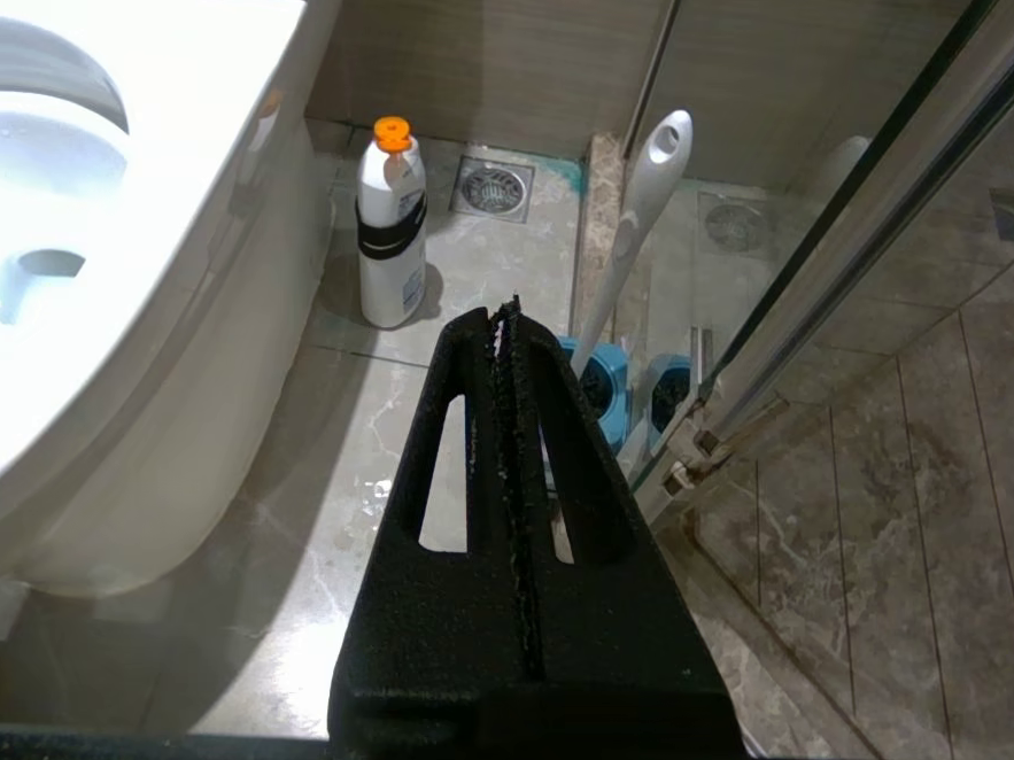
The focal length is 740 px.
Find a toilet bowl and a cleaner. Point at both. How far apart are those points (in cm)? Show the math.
Toilet bowl: pixel (7, 212), depth ≈ 60.2 cm
Cleaner: pixel (389, 181), depth ≈ 65.4 cm
Offset in the image plane ≈ 31.2 cm
Depth offset = 65.4 - 60.2 = 5.2 cm
Straight-line distance = √(offset in the image plane² + depth offset²) = √(31.2² + 5.2²) = 31.6 cm
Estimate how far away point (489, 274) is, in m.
0.898
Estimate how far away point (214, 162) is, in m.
0.441
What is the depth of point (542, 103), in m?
0.925
